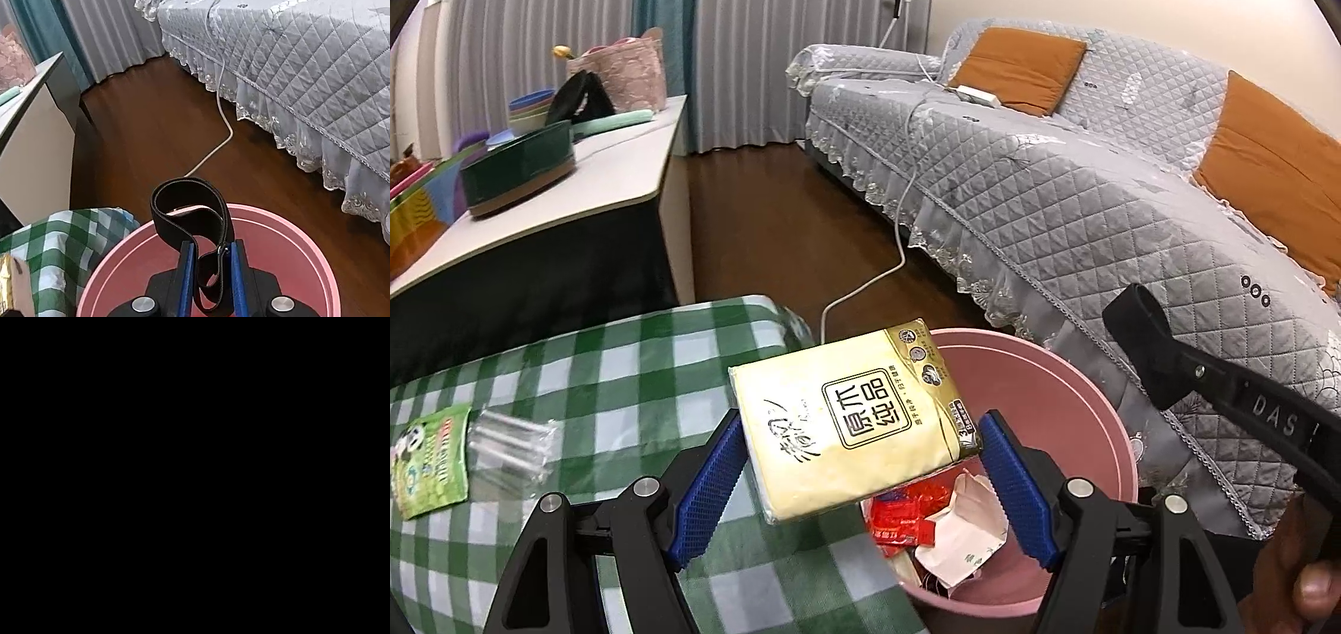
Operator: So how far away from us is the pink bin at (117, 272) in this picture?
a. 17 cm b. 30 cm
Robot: b
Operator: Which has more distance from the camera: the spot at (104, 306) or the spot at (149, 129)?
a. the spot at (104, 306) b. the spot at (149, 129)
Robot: b
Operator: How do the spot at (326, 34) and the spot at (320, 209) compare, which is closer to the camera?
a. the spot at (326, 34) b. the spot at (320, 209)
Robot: a
